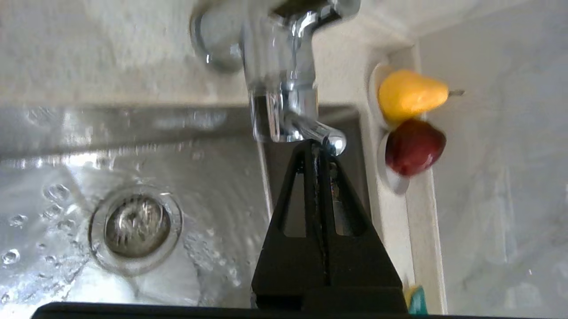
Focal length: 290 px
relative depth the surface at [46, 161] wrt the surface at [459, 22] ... -127 mm.
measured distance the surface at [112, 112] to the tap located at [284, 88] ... 119 mm.
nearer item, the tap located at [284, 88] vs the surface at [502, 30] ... The tap located at [284, 88].
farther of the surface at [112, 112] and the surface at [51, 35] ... The surface at [112, 112].
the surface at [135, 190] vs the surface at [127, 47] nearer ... The surface at [127, 47].
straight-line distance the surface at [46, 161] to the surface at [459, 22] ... 599 mm.
